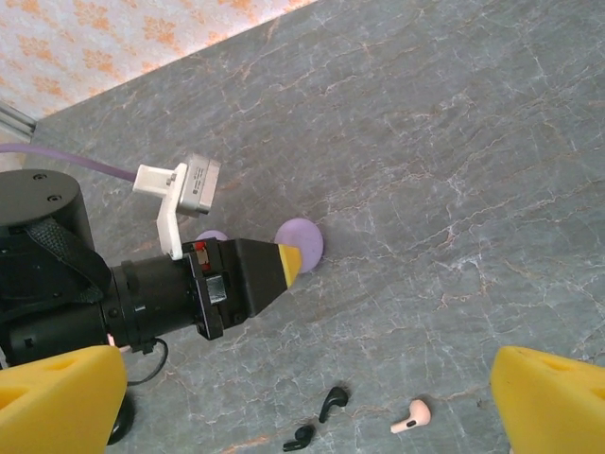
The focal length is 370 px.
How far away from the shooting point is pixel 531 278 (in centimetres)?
27.0

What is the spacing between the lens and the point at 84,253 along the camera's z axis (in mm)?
191

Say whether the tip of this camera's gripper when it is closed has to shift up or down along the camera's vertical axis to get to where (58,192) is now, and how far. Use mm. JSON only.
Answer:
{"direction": "up", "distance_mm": 52}

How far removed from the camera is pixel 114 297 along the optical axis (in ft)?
0.721

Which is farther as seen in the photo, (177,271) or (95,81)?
(95,81)

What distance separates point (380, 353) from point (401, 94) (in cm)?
25.1

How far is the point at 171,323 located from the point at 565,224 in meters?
0.290

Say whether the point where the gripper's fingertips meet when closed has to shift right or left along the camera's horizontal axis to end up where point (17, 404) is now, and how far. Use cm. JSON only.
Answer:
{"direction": "left", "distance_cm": 5.1}

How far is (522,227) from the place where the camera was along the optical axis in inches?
11.18

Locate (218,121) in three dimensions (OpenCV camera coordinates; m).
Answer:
(-0.115, -0.135, 0.486)

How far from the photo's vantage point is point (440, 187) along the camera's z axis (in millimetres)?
324

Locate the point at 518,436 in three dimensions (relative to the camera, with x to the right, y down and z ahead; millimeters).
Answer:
(48, 48, 83)

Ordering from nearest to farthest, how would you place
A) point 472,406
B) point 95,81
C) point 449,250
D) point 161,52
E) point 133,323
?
point 133,323 → point 472,406 → point 449,250 → point 161,52 → point 95,81

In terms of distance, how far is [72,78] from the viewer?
0.663 metres

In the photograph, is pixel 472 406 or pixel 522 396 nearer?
pixel 522 396

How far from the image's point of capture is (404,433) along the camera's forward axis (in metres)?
0.272

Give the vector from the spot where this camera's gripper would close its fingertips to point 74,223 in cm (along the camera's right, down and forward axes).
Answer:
(-12.3, -3.5, 10.1)

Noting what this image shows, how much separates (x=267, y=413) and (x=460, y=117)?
0.318 metres

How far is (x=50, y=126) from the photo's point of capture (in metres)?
0.708

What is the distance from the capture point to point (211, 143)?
0.479 meters

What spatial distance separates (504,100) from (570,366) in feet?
1.012

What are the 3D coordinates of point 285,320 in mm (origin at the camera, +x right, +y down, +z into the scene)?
(-19, 90, 346)

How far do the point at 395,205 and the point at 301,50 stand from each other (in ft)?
0.832

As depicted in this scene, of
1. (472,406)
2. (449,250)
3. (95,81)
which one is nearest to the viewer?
(472,406)

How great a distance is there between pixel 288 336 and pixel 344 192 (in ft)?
0.482

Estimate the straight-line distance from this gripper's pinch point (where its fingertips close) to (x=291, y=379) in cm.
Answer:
25.3

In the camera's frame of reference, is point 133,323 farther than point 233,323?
No
